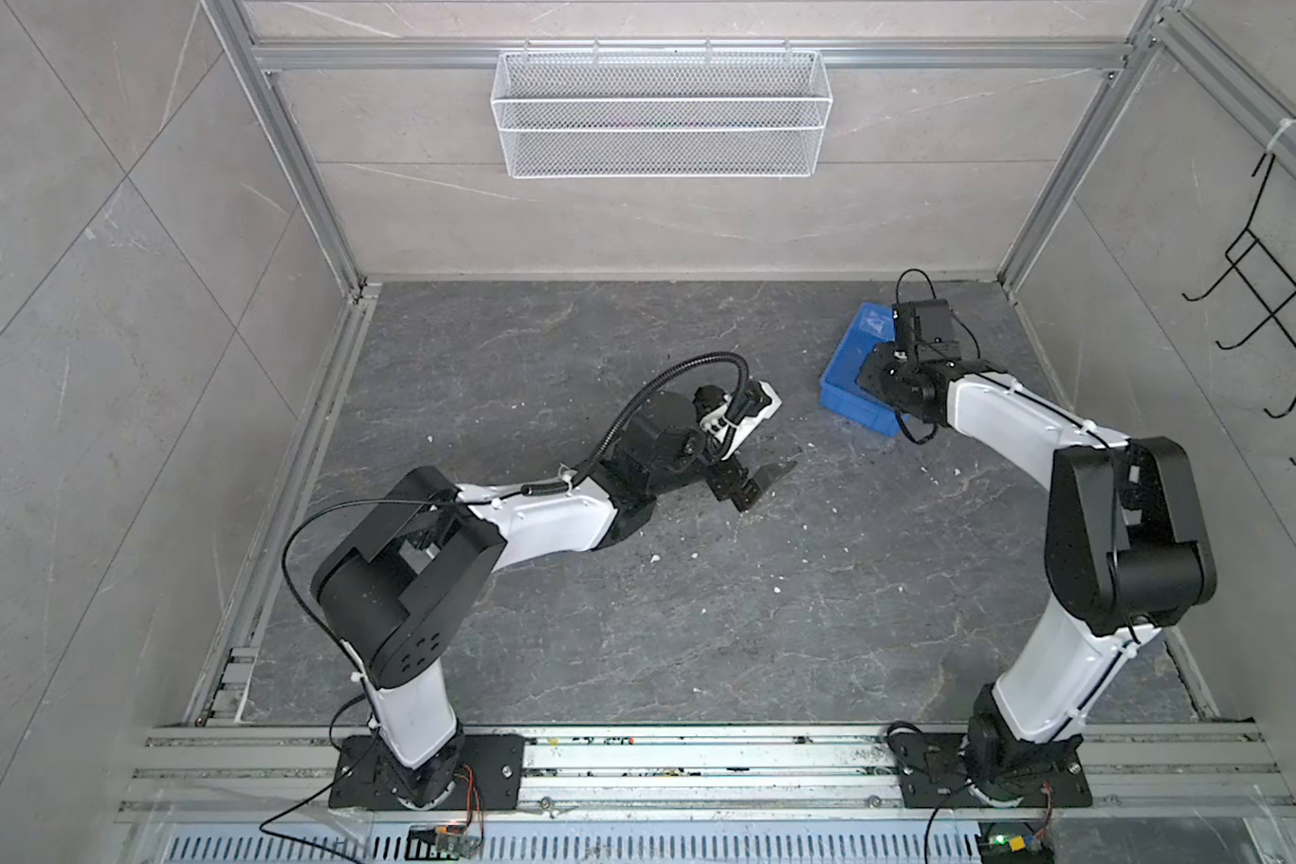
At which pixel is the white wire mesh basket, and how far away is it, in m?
(753, 124), 0.900 m
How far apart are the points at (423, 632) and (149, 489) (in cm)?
51.7
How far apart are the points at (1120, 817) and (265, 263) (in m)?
1.260
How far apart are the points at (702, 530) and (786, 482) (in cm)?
14.2
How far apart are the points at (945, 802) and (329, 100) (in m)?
1.150
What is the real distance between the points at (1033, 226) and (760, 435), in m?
0.606
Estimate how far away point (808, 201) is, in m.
1.158
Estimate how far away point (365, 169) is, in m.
1.096
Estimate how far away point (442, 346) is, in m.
1.141
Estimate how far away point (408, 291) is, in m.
1.222
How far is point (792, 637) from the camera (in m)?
0.847
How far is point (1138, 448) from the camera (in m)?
0.524
